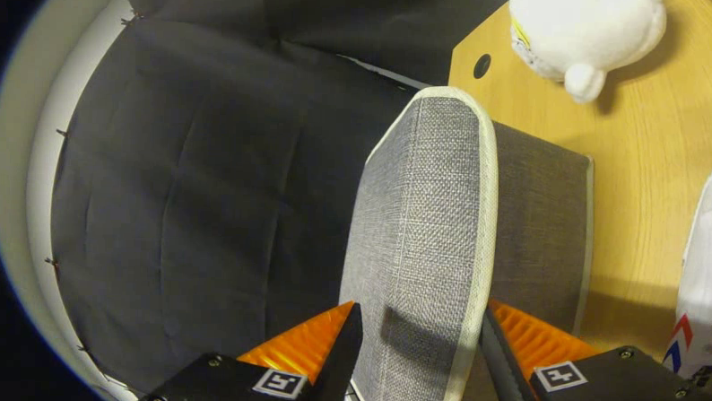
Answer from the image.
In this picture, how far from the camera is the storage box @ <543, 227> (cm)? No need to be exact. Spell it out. seventeen centimetres
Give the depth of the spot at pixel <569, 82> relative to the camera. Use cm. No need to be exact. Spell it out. eighteen centimetres
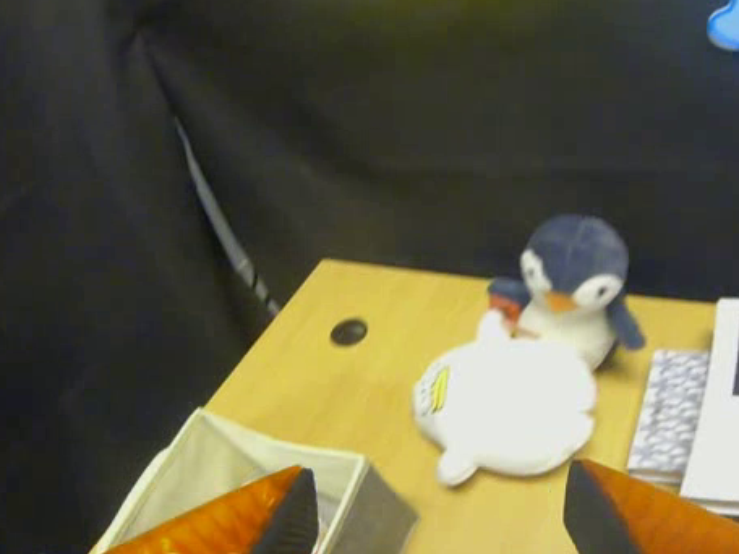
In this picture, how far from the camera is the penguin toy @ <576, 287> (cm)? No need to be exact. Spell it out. forty-six centimetres
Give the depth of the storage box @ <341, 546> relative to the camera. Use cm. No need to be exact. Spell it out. thirty-six centimetres
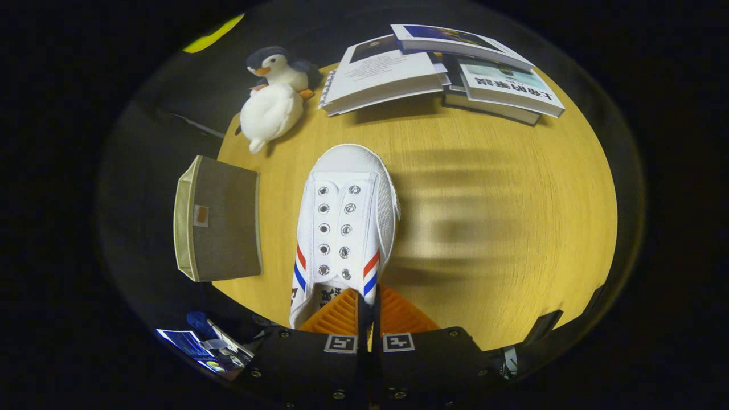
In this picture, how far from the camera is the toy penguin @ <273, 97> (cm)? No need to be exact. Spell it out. twenty-seven centimetres
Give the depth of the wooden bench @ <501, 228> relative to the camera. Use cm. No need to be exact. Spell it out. twenty centimetres
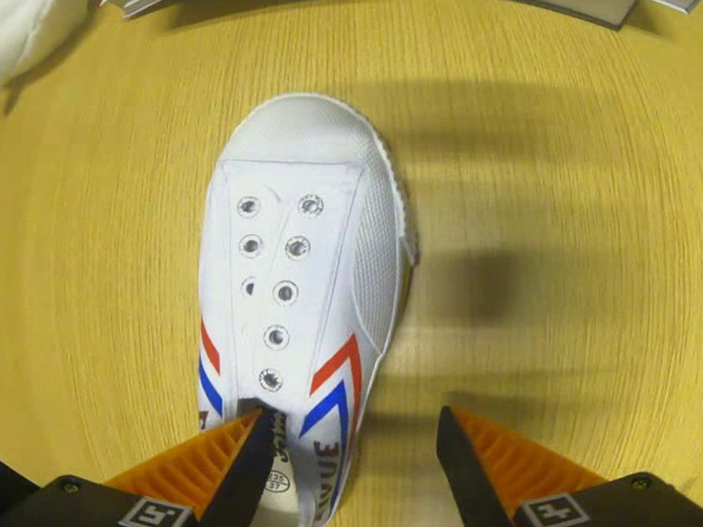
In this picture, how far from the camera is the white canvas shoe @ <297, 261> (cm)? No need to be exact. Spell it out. fourteen centimetres
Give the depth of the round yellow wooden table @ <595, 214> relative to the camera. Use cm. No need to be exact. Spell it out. sixteen centimetres
